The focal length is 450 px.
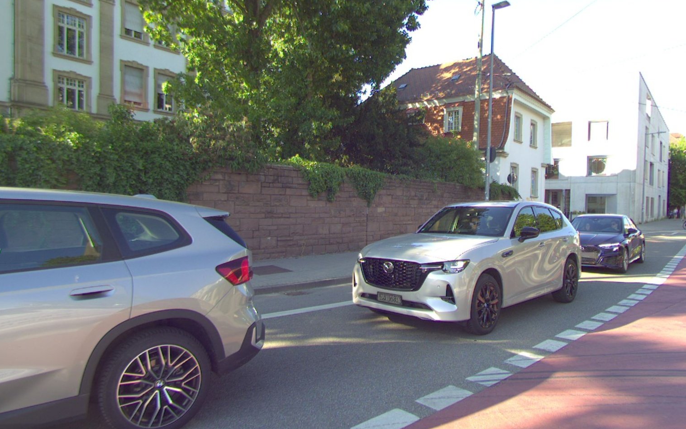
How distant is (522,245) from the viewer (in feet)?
20.3

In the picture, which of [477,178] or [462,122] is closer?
[477,178]

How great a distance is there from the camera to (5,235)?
3.43 m

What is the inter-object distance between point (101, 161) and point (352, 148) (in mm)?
10987

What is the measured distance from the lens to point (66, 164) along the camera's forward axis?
8.83m

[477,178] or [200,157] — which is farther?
[477,178]

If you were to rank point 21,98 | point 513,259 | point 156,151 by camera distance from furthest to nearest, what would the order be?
1. point 21,98
2. point 156,151
3. point 513,259

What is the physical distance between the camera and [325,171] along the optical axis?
12881 mm

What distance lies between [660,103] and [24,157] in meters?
60.7

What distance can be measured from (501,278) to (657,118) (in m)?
55.3

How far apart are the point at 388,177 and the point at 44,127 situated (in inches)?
384

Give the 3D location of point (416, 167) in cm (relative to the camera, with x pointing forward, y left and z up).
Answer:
(1845, -307, 186)

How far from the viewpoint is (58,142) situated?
28.7 feet

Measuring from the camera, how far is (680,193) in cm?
6382

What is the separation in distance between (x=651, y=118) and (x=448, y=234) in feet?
165

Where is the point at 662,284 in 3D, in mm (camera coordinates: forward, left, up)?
(8816, -6437, -1359)

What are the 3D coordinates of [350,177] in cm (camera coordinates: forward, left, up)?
(1388, -24, 110)

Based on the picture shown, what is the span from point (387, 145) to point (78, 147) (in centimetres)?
1194

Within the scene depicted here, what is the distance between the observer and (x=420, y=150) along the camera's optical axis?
17.7 m

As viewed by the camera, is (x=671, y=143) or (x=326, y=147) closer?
(x=326, y=147)

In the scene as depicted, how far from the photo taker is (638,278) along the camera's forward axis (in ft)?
31.6

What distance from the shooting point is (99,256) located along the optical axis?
297 centimetres

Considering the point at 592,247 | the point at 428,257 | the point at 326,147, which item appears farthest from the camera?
the point at 326,147
